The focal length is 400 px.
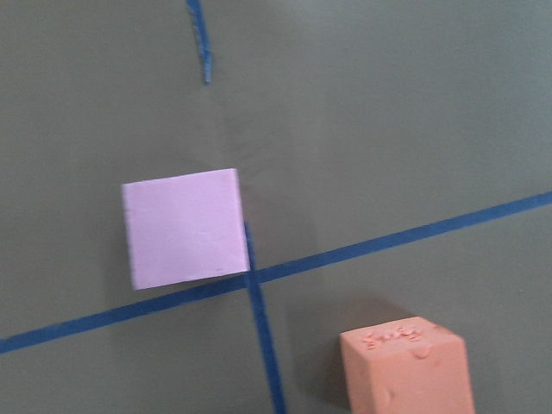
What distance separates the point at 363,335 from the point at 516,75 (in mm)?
241

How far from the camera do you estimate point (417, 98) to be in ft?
1.018

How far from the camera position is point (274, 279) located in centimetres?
28.9

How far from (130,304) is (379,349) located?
0.550 feet

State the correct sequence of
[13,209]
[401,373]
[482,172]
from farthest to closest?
[482,172], [13,209], [401,373]

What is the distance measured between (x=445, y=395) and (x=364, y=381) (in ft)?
0.154

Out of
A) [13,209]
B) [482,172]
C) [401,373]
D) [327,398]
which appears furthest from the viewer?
[482,172]

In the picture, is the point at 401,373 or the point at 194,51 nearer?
the point at 401,373

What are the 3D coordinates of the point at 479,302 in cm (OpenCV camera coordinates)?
(15.7, 7.2, 30.9)

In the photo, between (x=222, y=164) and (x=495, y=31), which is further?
(x=495, y=31)

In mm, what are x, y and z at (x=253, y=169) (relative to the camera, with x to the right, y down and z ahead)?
(-17, -29, 291)

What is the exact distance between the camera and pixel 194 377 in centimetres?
27.9

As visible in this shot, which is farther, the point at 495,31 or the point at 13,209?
the point at 495,31

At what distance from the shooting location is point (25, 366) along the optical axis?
0.265 meters

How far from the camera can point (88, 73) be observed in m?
0.279

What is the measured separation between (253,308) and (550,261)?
0.788 feet

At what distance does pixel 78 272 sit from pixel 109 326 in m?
0.042

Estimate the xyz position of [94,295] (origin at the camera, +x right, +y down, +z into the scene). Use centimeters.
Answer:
(-12.4, 5.9, 27.3)

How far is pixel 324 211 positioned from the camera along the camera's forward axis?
0.297m

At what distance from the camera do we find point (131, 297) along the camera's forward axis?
27.6cm

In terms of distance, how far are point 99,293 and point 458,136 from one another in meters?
0.290

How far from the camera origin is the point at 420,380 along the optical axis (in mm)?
235

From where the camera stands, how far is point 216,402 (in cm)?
28.0
